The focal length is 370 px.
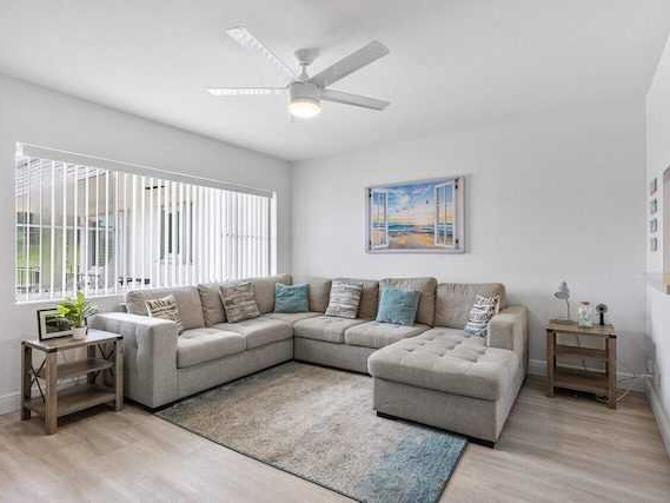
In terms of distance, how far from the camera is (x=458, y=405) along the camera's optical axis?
8.07 ft

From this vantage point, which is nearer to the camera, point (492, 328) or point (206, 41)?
point (206, 41)

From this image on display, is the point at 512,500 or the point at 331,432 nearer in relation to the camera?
the point at 512,500

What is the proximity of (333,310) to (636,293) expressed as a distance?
3002mm

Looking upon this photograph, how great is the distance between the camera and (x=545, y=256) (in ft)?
12.1

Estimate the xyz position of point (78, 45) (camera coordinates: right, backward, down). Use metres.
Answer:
(-1.65, -2.49, -1.33)

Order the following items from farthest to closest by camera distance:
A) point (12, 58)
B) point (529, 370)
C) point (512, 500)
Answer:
point (529, 370), point (12, 58), point (512, 500)

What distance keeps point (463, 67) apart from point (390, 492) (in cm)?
278

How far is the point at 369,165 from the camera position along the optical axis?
490 cm

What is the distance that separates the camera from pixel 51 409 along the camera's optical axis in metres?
2.66

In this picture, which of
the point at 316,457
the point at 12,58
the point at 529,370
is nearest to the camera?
the point at 316,457

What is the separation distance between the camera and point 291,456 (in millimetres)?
2299

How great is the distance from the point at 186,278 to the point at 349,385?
2262 mm

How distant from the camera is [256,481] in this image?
208 centimetres

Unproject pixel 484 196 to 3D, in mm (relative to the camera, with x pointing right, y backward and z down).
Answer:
(1644, -4046, -606)

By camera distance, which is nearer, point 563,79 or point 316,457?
point 316,457

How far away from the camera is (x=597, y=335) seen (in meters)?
2.91

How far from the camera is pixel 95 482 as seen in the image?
2.10 meters

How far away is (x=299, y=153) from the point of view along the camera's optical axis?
17.0 feet

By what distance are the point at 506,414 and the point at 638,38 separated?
8.56 feet

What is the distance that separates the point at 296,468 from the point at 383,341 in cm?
165

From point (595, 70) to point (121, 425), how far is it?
14.1ft

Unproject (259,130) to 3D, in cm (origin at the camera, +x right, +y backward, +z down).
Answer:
(-83, -418, -134)
